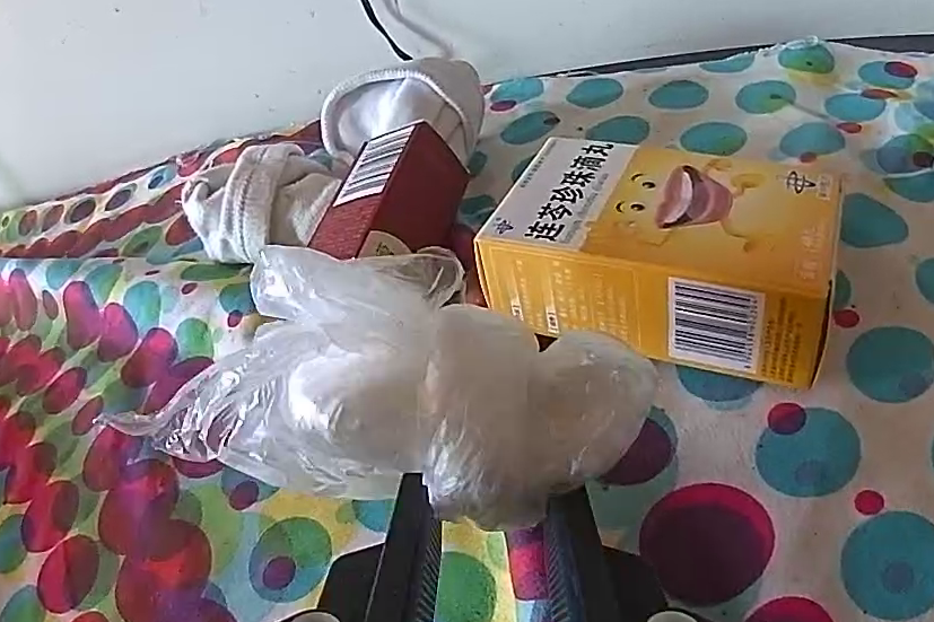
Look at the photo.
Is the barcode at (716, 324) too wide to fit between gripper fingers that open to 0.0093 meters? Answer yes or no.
yes

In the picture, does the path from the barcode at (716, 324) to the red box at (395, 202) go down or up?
up

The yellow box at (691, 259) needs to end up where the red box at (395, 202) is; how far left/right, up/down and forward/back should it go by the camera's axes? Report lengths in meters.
0.073 to the left / 0.022 up / 0.057 forward

